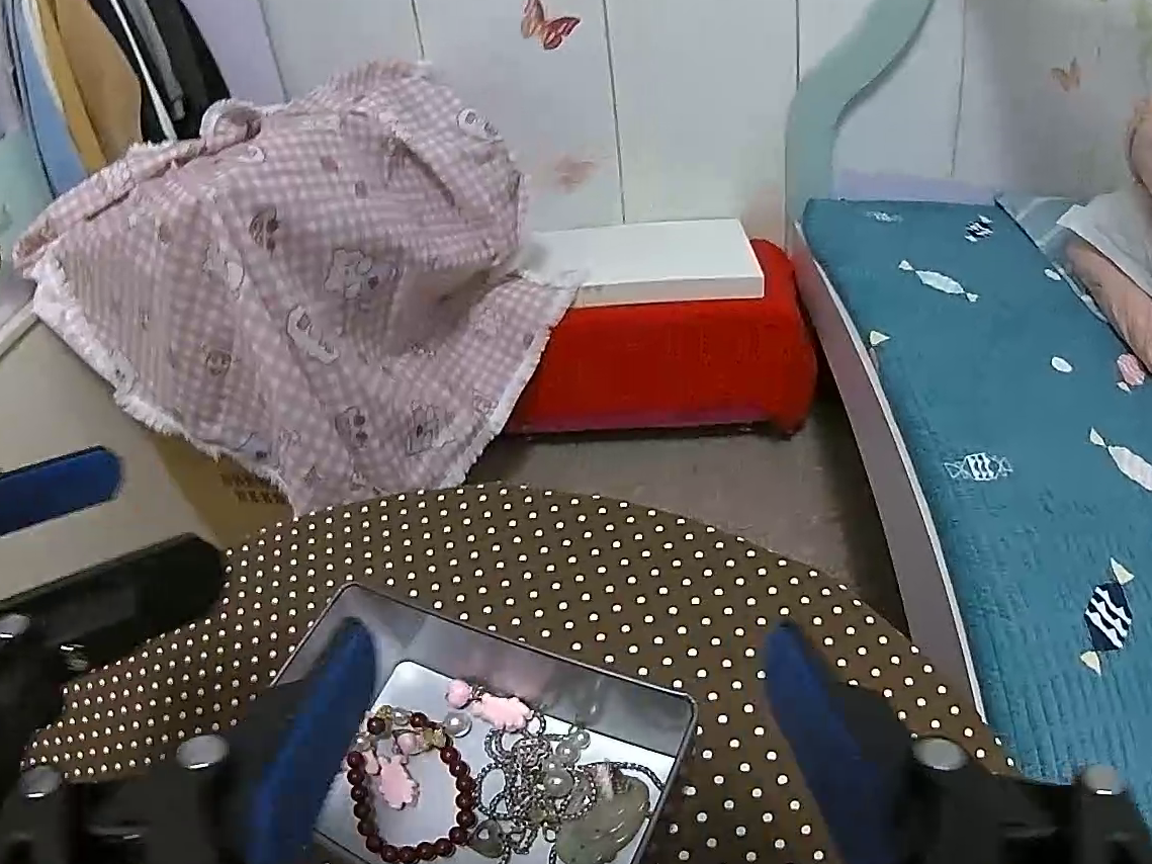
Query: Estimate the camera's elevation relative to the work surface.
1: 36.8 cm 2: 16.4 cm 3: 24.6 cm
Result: 3: 24.6 cm
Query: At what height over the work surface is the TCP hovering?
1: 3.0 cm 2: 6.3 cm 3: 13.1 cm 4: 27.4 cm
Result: 3: 13.1 cm
